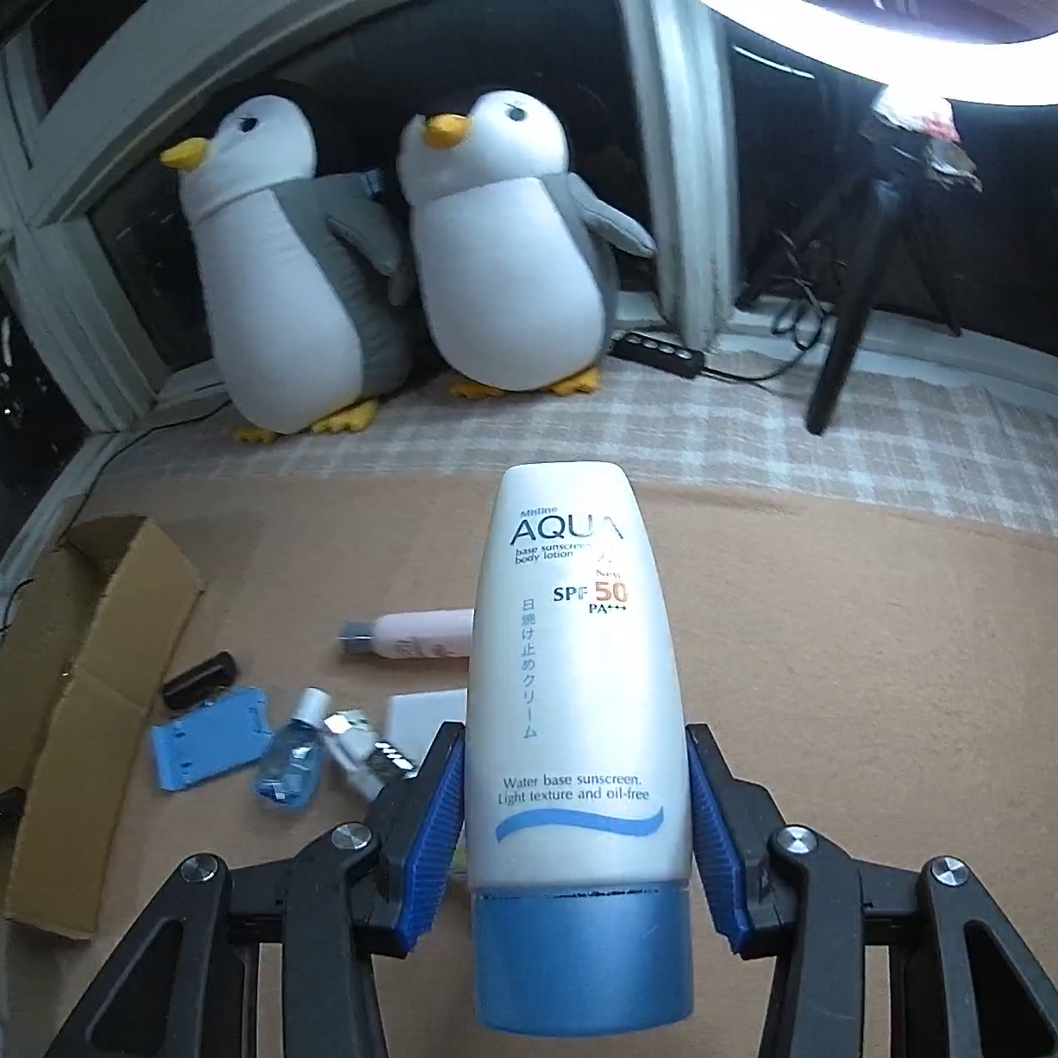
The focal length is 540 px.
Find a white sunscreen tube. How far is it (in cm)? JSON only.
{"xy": [579, 691], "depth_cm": 10.1}
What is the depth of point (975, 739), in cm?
16.9
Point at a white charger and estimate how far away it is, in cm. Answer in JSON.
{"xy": [420, 721], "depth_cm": 19.2}
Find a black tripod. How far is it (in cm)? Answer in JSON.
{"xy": [855, 328], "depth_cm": 23.8}
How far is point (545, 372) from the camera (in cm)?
31.8
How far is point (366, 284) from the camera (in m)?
0.30
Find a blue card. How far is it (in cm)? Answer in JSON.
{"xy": [209, 751], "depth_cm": 21.4}
